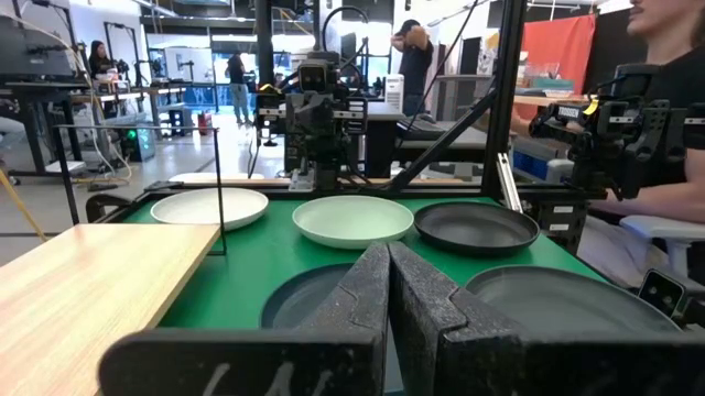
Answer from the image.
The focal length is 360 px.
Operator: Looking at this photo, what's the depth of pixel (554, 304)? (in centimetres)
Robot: Approximately 41.7 centimetres.
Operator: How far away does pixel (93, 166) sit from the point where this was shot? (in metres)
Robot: Approximately 3.883 metres.
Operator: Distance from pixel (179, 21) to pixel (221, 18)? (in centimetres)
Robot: Approximately 57.8 centimetres.
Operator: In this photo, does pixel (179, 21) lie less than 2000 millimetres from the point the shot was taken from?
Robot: No.
